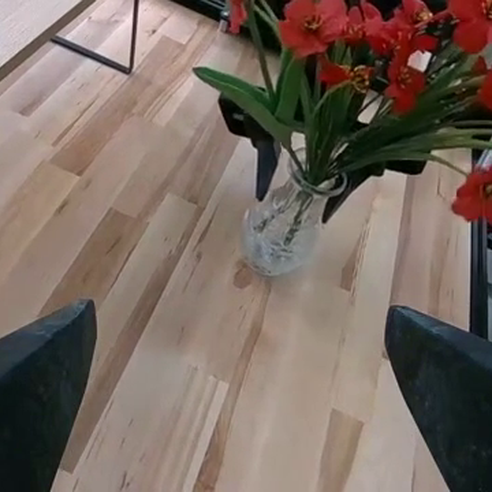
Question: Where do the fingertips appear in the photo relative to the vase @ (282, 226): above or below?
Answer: In the photo, the fingertips are below the vase @ (282, 226).

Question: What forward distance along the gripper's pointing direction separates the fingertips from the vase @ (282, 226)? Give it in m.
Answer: Around 0.298 metres forward.

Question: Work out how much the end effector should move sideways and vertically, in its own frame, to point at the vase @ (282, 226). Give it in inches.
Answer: Go 2.3 inches right and 2.5 inches down.

